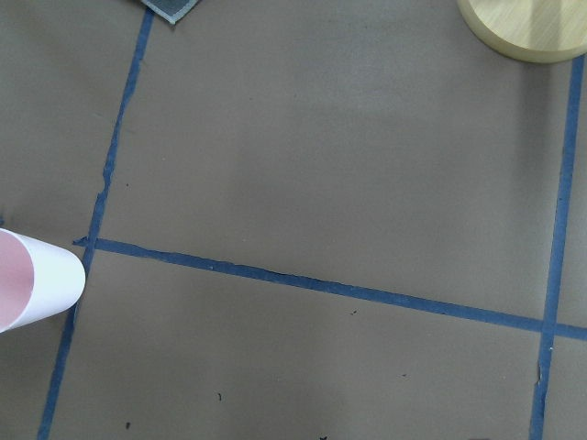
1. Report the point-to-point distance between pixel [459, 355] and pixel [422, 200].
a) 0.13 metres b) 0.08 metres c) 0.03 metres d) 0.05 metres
a)
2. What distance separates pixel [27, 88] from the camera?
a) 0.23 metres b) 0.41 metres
b)
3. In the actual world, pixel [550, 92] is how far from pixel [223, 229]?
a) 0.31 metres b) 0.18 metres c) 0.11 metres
a)
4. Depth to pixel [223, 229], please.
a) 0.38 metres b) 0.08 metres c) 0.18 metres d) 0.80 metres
a)
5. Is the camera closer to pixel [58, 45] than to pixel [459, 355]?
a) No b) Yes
a)
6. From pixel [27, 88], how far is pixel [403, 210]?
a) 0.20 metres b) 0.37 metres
b)
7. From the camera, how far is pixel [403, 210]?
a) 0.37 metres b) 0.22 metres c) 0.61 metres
a)
